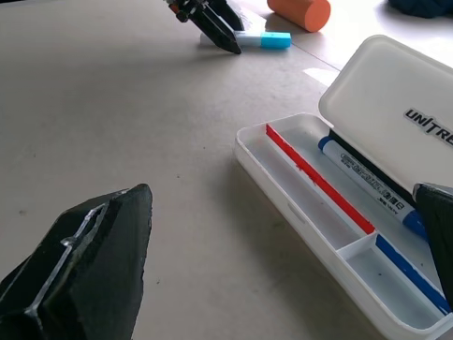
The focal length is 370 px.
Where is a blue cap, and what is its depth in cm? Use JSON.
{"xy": [279, 40], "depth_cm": 45.4}
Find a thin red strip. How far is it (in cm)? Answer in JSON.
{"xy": [367, 227], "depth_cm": 24.5}
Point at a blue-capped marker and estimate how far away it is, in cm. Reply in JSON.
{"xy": [350, 166], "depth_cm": 29.4}
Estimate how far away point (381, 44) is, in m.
0.303
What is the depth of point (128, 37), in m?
0.470
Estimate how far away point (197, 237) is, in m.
0.244
